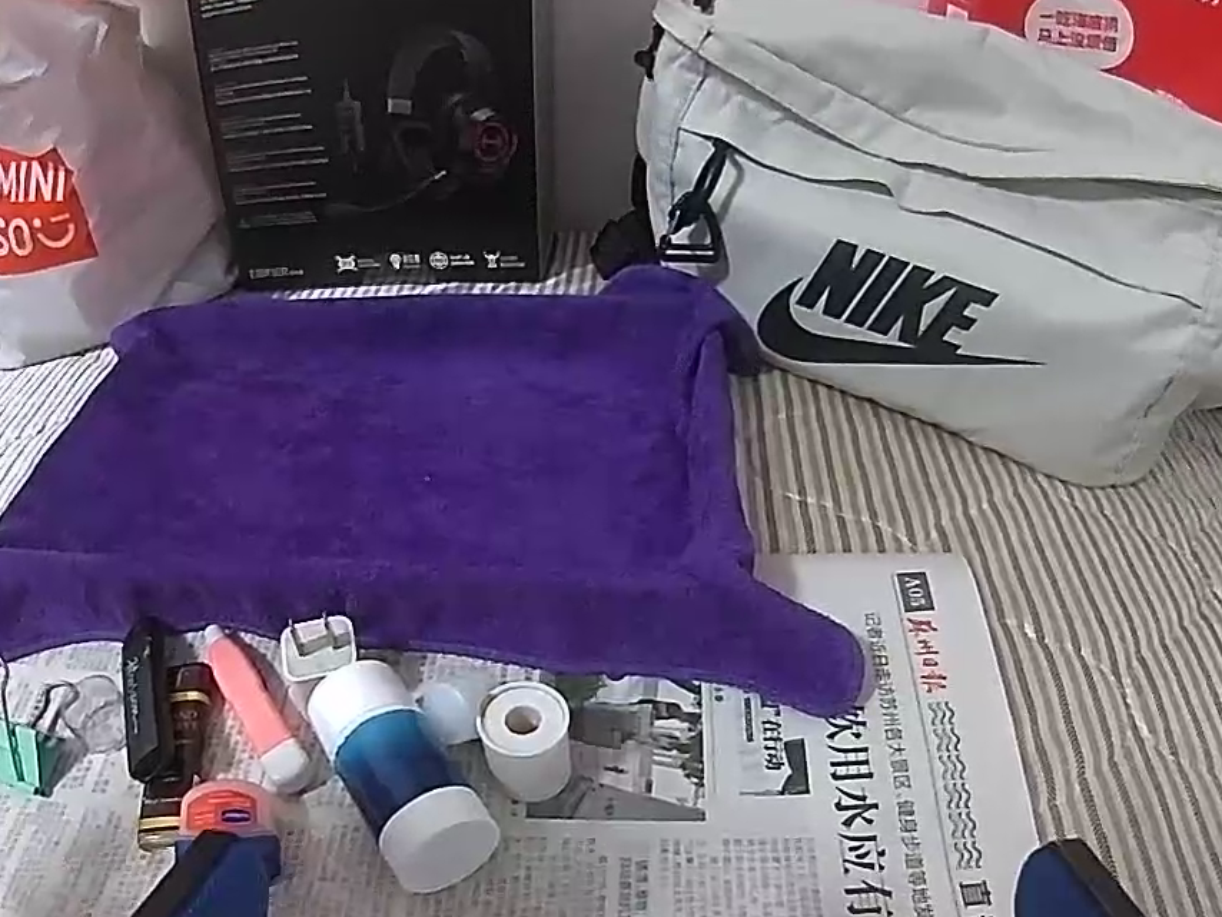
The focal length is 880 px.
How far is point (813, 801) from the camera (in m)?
0.289
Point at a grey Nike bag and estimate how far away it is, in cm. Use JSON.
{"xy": [946, 221], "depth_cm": 36.9}
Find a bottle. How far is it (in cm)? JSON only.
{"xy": [437, 833], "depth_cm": 24.5}
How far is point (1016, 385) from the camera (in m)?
0.385
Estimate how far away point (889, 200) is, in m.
0.381
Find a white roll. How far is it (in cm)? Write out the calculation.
Position in the image: (524, 724)
Edges: (521, 682), (528, 801)
Apparent size = sqrt((528 - 521)^2 + (801 - 682)^2) = 119 px
Physical size: about 4.0 cm
Distance = focal length * physical size / apparent size = 880 * 4.0 / 119 = 29.6 cm
